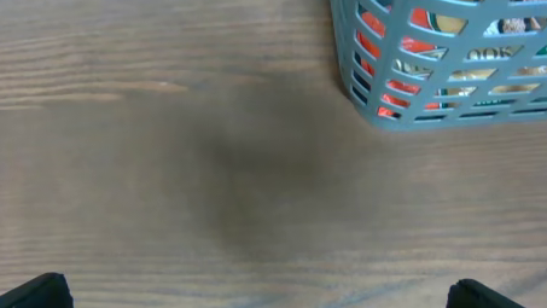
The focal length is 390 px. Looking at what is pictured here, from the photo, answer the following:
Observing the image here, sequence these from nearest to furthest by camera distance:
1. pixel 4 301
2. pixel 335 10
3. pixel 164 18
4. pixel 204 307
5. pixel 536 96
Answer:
pixel 4 301, pixel 536 96, pixel 204 307, pixel 335 10, pixel 164 18

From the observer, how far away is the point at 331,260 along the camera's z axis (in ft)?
0.993

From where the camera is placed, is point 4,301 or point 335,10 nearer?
point 4,301

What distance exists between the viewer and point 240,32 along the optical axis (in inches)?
14.85

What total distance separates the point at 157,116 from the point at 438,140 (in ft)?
0.801

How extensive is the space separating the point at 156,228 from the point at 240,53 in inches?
6.94

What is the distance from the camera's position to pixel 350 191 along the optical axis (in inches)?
12.61

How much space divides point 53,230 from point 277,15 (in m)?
0.280

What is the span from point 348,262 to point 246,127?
0.459 feet

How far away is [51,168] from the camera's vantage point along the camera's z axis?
1.104ft

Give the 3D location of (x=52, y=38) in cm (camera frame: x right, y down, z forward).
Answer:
(-22.2, -11.7, 38.5)

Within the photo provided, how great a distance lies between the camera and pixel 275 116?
1.134ft

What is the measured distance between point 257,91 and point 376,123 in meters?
0.107

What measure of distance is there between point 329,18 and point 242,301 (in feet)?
0.873

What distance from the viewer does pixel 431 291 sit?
0.292 meters

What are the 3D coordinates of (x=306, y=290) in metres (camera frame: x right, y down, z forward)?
(0.024, 0.103, 0.295)

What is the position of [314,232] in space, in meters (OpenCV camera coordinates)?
(0.032, 0.062, 0.311)

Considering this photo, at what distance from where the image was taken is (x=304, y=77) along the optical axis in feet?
1.172

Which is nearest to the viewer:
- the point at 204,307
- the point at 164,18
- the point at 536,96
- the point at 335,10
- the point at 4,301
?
the point at 4,301

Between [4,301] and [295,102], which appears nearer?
[4,301]

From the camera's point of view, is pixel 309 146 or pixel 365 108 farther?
pixel 309 146

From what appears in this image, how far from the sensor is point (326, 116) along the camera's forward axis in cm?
34.4

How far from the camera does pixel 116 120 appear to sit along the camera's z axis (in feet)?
1.149
